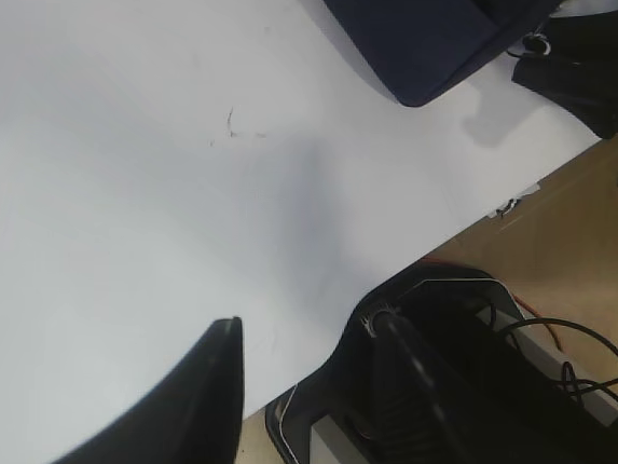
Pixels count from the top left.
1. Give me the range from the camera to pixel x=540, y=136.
40.4 centimetres
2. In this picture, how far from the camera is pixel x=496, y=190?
39.8 centimetres
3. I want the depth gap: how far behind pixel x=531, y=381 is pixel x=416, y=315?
28.0 centimetres
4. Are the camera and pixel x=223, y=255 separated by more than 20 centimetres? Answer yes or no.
yes
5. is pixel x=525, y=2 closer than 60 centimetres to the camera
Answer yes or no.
yes
